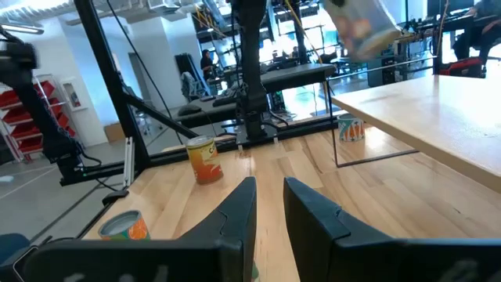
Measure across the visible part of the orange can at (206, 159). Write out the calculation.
Actual size ≈ 6.1 cm
Opposite edges: (191, 163), (218, 156)
Apparent size = √((218 − 191)² + (163 − 156)²) = 28 px
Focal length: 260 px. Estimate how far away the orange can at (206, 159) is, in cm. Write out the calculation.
Depth = focal length × actual size / apparent size = 260 × 6.1 / 28 = 56.6 cm
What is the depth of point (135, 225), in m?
0.383
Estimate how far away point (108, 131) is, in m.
4.572
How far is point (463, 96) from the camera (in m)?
0.312
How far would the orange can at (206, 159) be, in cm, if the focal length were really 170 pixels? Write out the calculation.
Depth = focal length × actual size / apparent size = 170 × 6.1 / 28 = 37.0 cm
